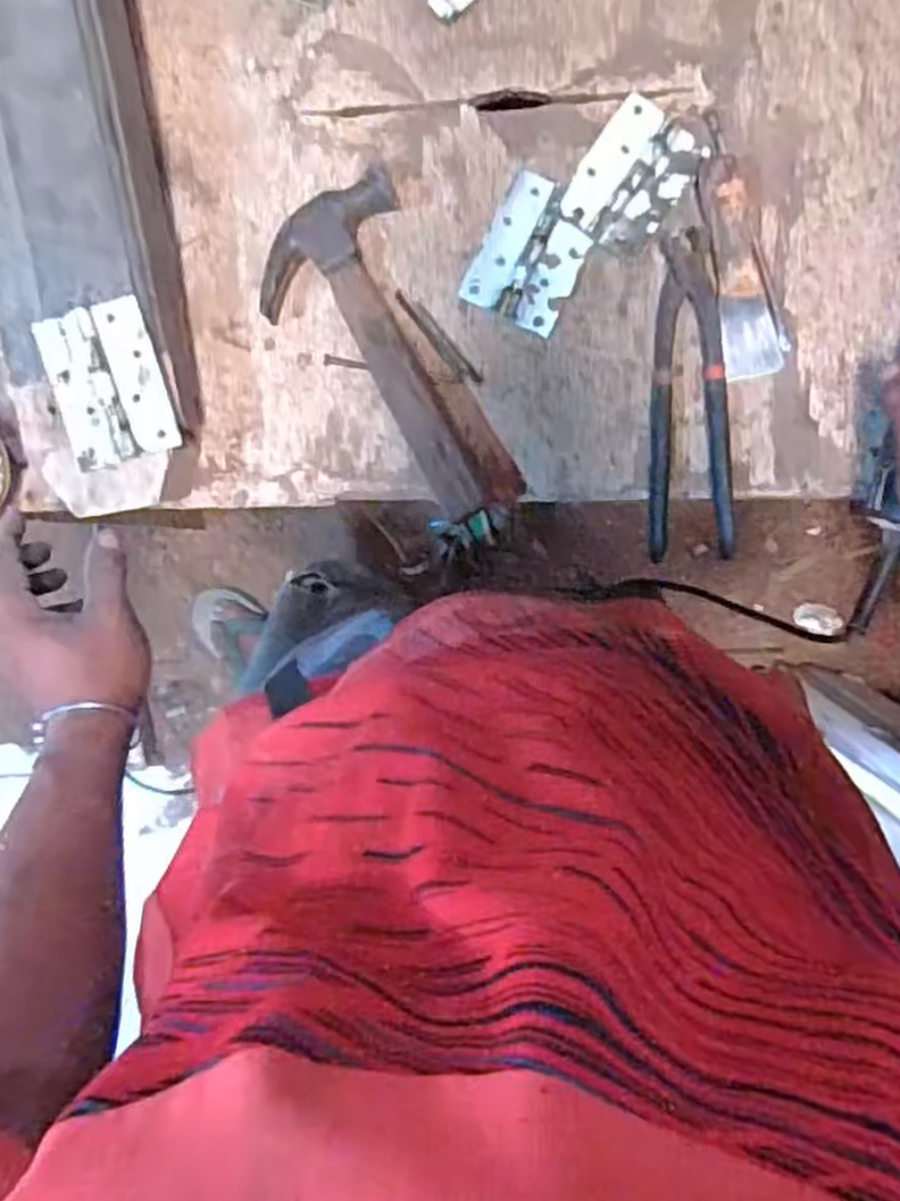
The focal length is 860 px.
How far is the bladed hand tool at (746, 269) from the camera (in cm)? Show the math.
Opposite edges: (726, 155), (754, 381)
Physical size across the view ≈ 15.3 cm
Size in pixels = sqrt((754 - 726)^2 + (381 - 155)^2) = 228 px
Distance = focal length * physical size / size in pixels = 860 * 15.3 / 228 = 57.7 cm
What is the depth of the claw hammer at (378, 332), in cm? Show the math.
Opposite edges: (312, 196), (456, 521)
Physical size across the view ≈ 24.3 cm
Size in pixels = sqrt((456 - 312)^2 + (521 - 196)^2) = 355 px
Distance = focal length * physical size / size in pixels = 860 * 24.3 / 355 = 58.9 cm
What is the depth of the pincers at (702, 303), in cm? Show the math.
Opposite edges: (700, 230), (719, 554)
Physical size across the view ≈ 22.0 cm
Size in pixels = sqrt((719 - 700)^2 + (554 - 230)^2) = 325 px
Distance = focal length * physical size / size in pixels = 860 * 22.0 / 325 = 58.2 cm
